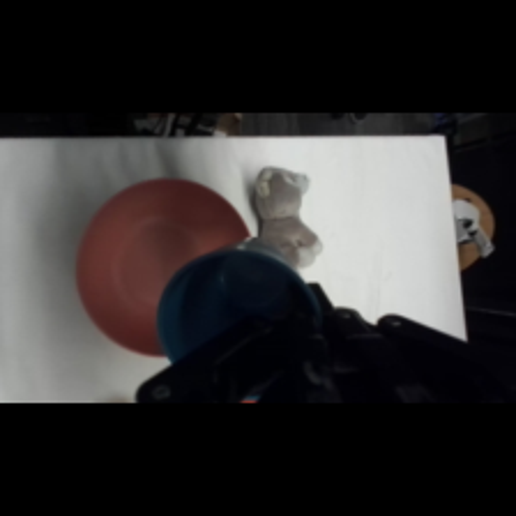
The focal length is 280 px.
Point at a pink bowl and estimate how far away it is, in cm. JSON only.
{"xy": [132, 259], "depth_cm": 30.8}
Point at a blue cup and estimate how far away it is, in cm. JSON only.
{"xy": [236, 302], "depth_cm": 20.4}
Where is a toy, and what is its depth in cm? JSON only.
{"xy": [282, 217], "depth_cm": 34.8}
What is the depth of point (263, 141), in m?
0.387
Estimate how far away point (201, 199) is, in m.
0.303
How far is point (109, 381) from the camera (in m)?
0.298
